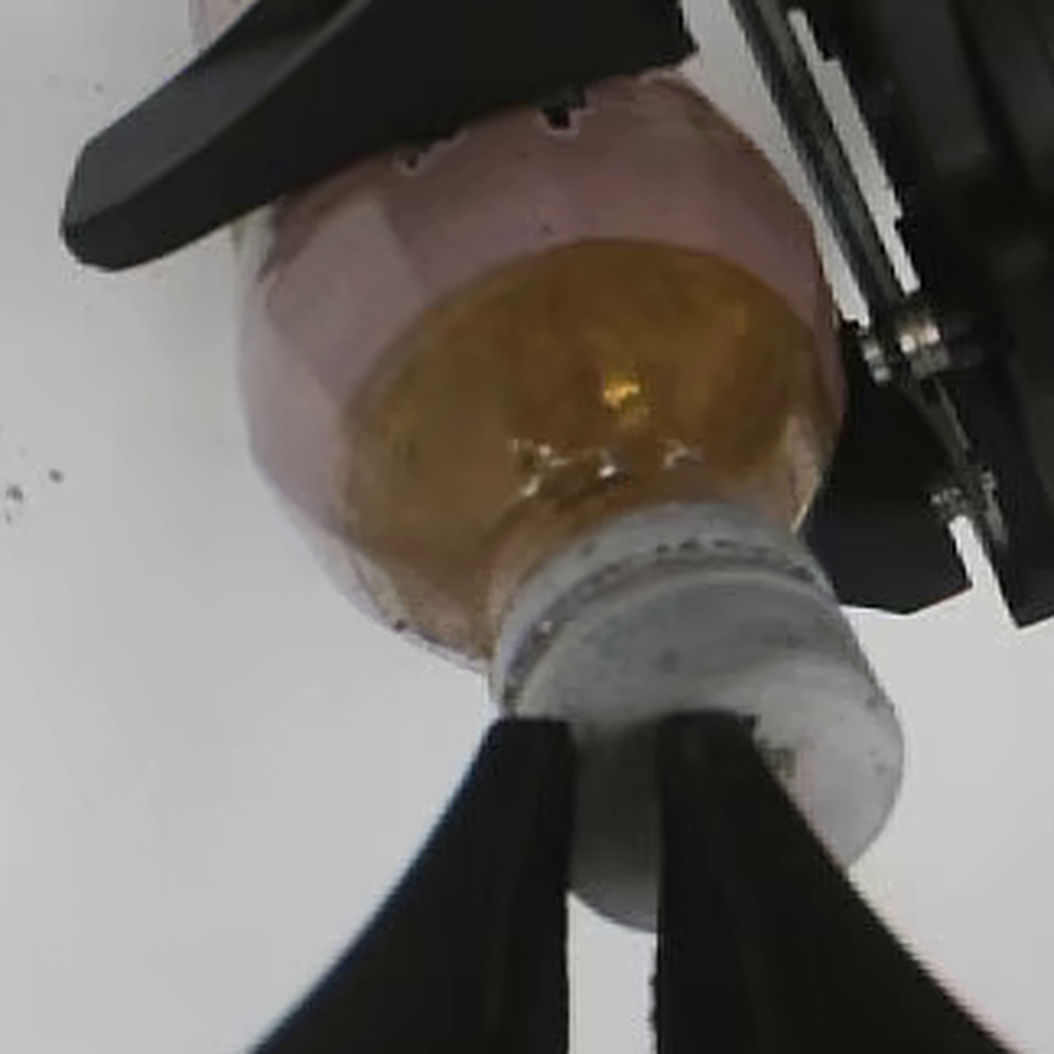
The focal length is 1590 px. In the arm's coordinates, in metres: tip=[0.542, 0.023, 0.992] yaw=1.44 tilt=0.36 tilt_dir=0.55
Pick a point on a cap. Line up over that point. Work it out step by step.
Cap: at (714, 704)
Going straight down, the gripper lands at: (624, 844)
Error right in the picture ~ 0.006 m
Error up in the picture ~ 0.013 m
Picture right, in the arm's axes = (cos(yaw), sin(yaw)) = (cos(1.44), sin(1.44)) = (0.130, 0.991)
Picture up, in the arm's axes = (-sin(yaw), cos(yaw)) = (-0.991, 0.130)
Move = error right * picture right + error up * picture up = 0.006 * (0.130, 0.991) + 0.013 * (-0.991, 0.130) = (-0.012, 0.008) m
New position = tip + move = (0.542, 0.023) + (-0.012, 0.008) = (0.530, 0.031) m
Length of the move = sqrt((-0.012)**2 + 0.008**2) = 0.014 m
Lined up already (within 0.02 m)? 0.014 < 0.02, so yes
